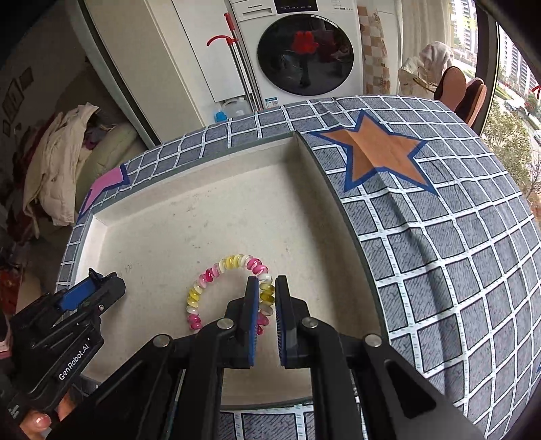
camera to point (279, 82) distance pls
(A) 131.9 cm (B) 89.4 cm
(B) 89.4 cm
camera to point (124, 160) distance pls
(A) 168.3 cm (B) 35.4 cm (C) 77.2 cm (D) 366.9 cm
(C) 77.2 cm
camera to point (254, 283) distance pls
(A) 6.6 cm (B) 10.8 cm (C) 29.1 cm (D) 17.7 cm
(B) 10.8 cm
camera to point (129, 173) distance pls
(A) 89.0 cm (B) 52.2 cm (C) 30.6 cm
(C) 30.6 cm
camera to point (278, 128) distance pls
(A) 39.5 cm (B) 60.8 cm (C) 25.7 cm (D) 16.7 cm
(C) 25.7 cm
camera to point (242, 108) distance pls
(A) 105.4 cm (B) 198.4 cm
(A) 105.4 cm
